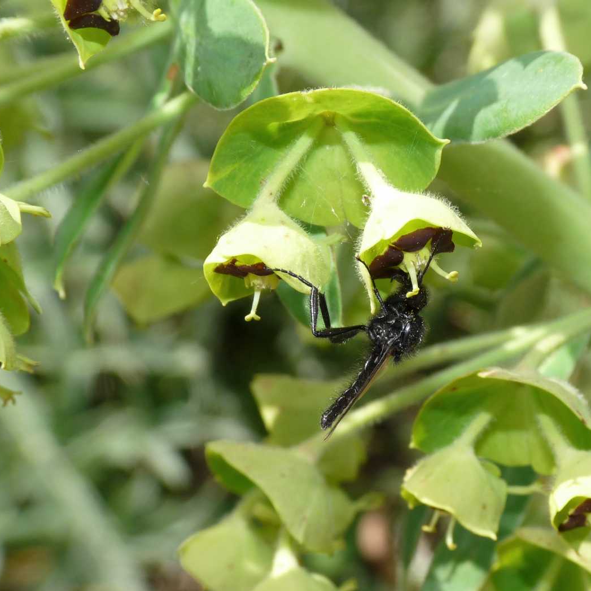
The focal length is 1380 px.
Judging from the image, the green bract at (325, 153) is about 1.1 cm long.
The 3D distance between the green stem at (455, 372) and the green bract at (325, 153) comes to 1.5 cm.
